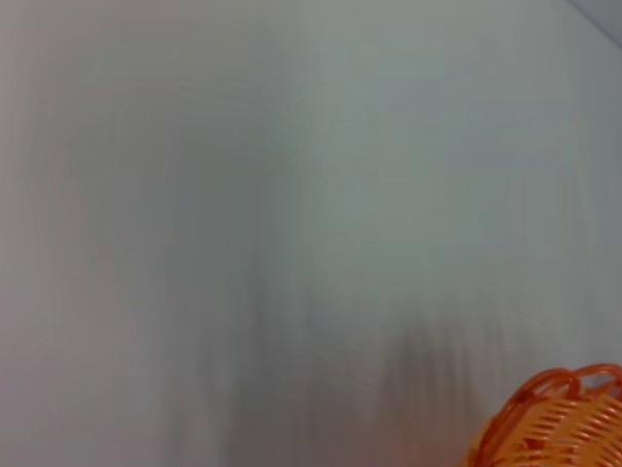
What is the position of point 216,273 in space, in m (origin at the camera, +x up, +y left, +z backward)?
(-0.012, 0.029, -0.192)

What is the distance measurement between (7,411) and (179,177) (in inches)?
3.17

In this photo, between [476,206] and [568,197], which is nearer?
[476,206]

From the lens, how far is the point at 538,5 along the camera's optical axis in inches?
17.70

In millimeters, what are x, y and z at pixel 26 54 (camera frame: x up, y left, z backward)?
(47, 75, -167)

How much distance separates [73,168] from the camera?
0.168 metres

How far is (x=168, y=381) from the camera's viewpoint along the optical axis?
171 mm

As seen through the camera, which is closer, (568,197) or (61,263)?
(61,263)

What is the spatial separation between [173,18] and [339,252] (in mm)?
99

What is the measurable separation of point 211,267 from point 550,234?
9.59 inches

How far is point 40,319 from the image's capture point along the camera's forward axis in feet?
0.498

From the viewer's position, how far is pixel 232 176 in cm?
20.7

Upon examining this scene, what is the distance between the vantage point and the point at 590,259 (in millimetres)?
400

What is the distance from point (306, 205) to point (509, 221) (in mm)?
152

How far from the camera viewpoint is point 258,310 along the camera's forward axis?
20.0cm

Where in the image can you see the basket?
(556, 430)

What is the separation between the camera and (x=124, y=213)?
175 mm

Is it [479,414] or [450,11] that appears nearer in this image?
[479,414]
